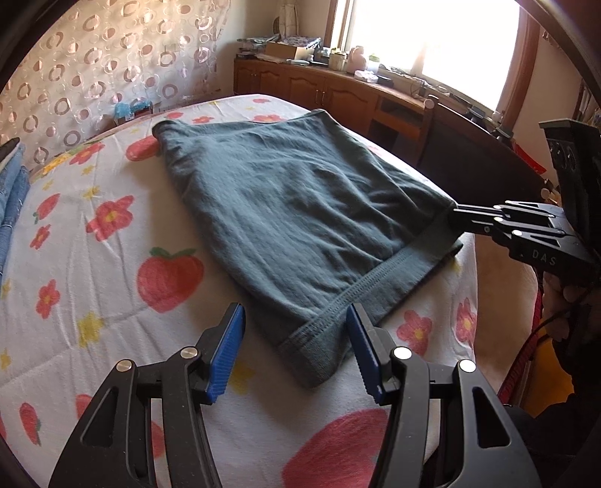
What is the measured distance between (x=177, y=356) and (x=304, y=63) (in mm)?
1823

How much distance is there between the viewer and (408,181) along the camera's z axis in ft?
0.681

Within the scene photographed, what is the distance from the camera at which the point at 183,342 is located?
112 mm

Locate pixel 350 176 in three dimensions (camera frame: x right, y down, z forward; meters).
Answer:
(0.054, -0.075, 0.213)

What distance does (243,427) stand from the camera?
0.091 metres

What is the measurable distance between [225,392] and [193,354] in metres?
0.044

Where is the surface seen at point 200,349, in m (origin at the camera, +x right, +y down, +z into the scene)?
(-0.037, 0.037, 0.079)

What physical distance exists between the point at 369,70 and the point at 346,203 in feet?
5.155

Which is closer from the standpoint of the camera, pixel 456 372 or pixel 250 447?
pixel 456 372

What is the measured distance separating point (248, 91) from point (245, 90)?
47mm

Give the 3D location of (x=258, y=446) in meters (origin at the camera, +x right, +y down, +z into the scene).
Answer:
(-0.018, 0.095, 0.086)

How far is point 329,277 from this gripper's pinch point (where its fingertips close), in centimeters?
3.0

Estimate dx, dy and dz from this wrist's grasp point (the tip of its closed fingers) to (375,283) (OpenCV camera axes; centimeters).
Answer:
(5.1, -1.6, 0.9)

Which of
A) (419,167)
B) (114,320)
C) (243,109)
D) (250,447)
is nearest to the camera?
(250,447)

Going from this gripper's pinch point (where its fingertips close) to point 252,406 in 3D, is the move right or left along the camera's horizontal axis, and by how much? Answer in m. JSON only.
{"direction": "left", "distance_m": 0.021}

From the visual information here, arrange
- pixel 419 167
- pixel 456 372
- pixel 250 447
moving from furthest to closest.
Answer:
pixel 419 167 → pixel 250 447 → pixel 456 372

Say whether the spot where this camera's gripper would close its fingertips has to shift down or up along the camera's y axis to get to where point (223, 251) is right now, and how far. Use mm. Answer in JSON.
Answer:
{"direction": "up", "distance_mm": 36}

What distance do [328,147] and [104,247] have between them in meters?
0.251

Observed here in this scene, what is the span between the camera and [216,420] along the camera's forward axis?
0.090 m

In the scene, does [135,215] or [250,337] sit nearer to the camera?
[250,337]

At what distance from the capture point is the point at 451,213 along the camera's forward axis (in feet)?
0.563

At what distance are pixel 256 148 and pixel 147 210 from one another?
12.4cm

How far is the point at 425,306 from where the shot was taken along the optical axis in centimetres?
15.0

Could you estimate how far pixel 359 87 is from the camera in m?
1.020

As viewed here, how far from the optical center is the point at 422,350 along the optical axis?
0.130 metres

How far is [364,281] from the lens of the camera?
0.456ft

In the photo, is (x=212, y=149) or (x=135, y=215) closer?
(x=135, y=215)
